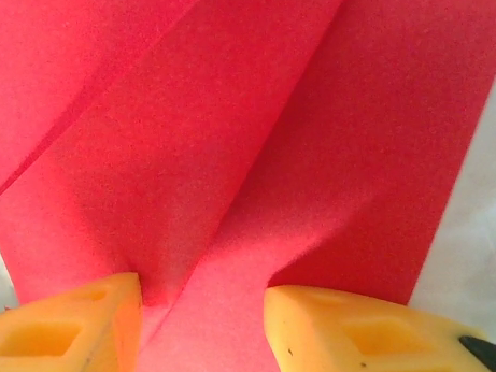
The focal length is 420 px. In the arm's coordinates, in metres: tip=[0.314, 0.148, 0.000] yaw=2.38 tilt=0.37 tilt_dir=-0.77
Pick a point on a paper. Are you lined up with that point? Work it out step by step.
Paper: at (222, 128)
Going straight down, the gripper lands at: (215, 292)
Gap right in the picture ≈ 0.003 m
Gap up in the picture ≈ 0.043 m
Picture right, in the arm's axes = (cos(yaw), sin(yaw)) = (cos(2.38), sin(2.38)) = (-0.724, 0.690)
Picture up, in the arm's axes = (-sin(yaw), cos(yaw)) = (-0.690, -0.724)
Move = gap right × picture right + gap up × picture up = 0.003 × (-0.724, 0.690) + 0.043 × (-0.690, -0.724) = (-0.032, -0.029) m
Target = tip + move = (0.314, 0.148) + (-0.032, -0.029) = (0.282, 0.119) m
Length of the move = √((-0.032)² + (-0.029)²) = 0.043 m
Lined up (within 0.02 m)? 0.043 ≥ 0.02, so no
